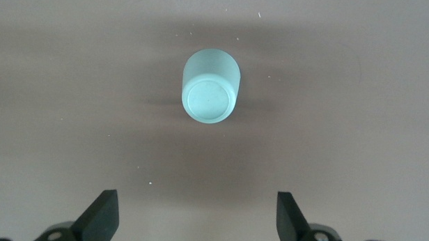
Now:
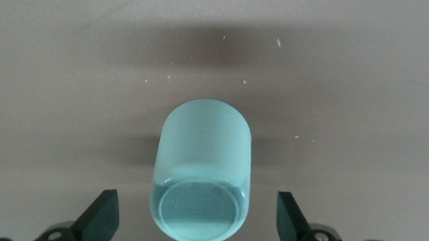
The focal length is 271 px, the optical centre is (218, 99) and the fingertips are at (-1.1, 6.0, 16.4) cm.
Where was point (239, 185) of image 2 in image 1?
[231, 88]
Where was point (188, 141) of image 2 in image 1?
[203, 66]
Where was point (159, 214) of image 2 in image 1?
[187, 101]
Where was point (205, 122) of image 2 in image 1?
[213, 59]
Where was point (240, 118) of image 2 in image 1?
[234, 61]
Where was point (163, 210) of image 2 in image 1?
[189, 99]
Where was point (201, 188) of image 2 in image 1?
[211, 86]
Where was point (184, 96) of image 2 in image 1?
[200, 46]
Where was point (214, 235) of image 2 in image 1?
[216, 116]
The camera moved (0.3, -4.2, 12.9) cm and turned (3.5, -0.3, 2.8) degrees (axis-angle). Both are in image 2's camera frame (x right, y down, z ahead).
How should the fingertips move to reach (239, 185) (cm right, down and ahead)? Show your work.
Same point in image 1: (231, 88)
Lens distortion: small
With the camera's turn undone = (231, 88) rotated by (-3.5, 0.3, -2.8) degrees = (232, 104)
Parallax in y = 104 − 185 = -81 px
Pixels from centre = 104 − 99 = 5 px
Depth = (focal length × move down − pixels from centre × move ahead) ÷ parallax = (271 × (-4.2) − 5 × 12.9) ÷ (-81) = (-1138.2 − 64.5) ÷ (-81) = -1202.7 ÷ (-81) = 14.8 cm
Right of the camera = (x − centre x) × depth ÷ focal length = (239 − 218) × 14.8 ÷ 271 = 1.1 cm
Down from the camera = (y − centre y) × depth ÷ focal length = (185 − 99) × 14.8 ÷ 271 = 4.7 cm
Offset = (right, down, depth) − fingertips = (1.1, 4.7, 14.8) − (-1.1, 6.0, 16.4) = (2.2, -1.3, -1.6) cm
If I closed now, would that point be between the fingertips? maybe
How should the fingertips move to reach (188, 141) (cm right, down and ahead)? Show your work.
Same point in image 1: (203, 66)
Lens distortion: small
With the camera's turn undone = (203, 66) rotated by (-3.5, 0.3, -2.8) degrees = (203, 83)
Parallax in y = 83 − 141 = -58 px
Pixels from centre = 83 − 99 = -16 px
Depth = (focal length × move down − pixels from centre × move ahead) ÷ parallax = (271 × (-4.2) − (-16) × 12.9) ÷ (-58) = (-1138.2 − (-206.4)) ÷ (-58) = -931.8 ÷ (-58) = 16.1 cm
Right of the camera = (x − centre x) × depth ÷ focal length = (188 − 218) × 16.1 ÷ 271 = -1.8 cm
Down from the camera = (y − centre y) × depth ÷ focal length = (141 − 99) × 16.1 ÷ 271 = 2.5 cm
Offset = (right, down, depth) − fingertips = (-1.8, 2.5, 16.1) − (-1.1, 6.0, 16.4) = (-0.7, -3.5, -0.3) cm
If I closed now, would that point be between the fingertips? no
